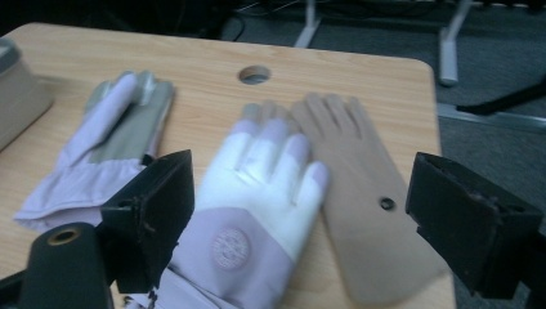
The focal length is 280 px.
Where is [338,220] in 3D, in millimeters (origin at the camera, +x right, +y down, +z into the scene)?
(60, 59, 252)

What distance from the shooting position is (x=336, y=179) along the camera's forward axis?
0.28 m

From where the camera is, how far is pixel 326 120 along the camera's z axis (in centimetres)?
32.3

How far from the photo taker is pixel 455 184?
0.07 m

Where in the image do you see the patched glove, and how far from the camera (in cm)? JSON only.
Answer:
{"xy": [258, 193], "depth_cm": 23.2}

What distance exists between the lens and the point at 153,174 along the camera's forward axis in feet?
0.24

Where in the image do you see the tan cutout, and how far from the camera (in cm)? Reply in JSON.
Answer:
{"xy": [367, 213], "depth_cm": 25.2}

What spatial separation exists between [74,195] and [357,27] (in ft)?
5.74

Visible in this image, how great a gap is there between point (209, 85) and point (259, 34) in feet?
4.74

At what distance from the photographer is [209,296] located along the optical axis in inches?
7.44

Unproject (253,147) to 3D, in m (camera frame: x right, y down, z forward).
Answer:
(-0.018, -0.007, 0.262)

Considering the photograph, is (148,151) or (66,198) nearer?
(66,198)

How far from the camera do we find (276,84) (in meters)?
0.40

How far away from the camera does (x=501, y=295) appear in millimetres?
65

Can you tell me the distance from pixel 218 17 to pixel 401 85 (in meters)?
1.72

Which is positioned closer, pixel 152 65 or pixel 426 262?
pixel 426 262

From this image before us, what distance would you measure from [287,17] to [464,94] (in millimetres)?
1141

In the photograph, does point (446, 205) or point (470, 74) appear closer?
point (446, 205)

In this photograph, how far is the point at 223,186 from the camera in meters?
0.24
